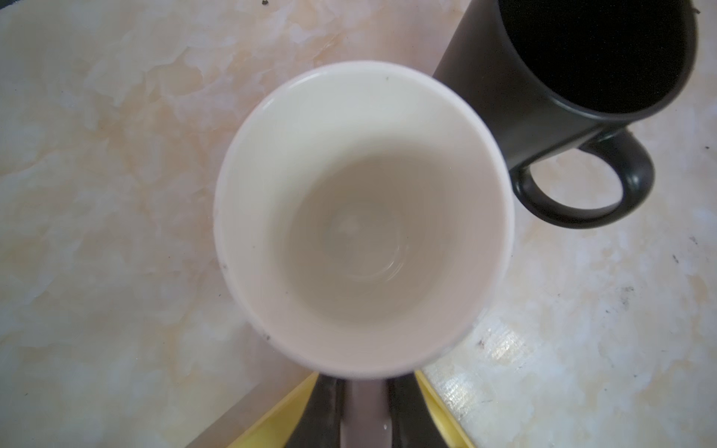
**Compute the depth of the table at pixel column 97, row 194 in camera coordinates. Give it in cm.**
It's roughly 16.2 centimeters from the lens.

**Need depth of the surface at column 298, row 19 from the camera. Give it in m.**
Close to 0.187 meters.

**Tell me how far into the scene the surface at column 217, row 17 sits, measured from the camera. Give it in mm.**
The depth is 182 millimeters.

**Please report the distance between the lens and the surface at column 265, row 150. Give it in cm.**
7.7 centimeters, roughly.

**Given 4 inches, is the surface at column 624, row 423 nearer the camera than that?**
No.

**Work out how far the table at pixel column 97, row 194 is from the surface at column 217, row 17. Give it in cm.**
I get 14.0 centimeters.

